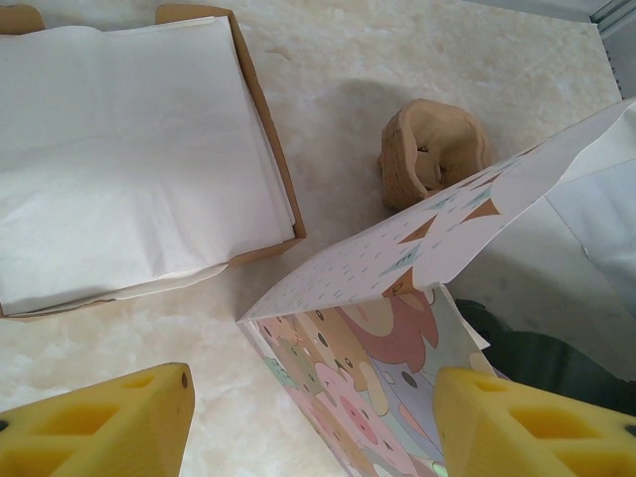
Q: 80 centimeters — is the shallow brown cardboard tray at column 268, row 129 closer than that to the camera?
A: yep
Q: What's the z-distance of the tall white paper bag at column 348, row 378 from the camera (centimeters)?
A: Around 16.8 centimeters.
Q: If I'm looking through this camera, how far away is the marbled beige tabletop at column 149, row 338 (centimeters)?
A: Its depth is about 30.1 centimeters.
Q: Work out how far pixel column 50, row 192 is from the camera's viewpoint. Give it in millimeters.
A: Pixel column 50, row 192 sits about 261 millimeters away.
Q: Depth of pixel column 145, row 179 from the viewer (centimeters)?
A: I'd estimate 28.2 centimeters.
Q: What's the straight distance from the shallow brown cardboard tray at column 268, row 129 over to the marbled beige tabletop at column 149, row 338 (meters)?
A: My estimate is 0.192 meters.
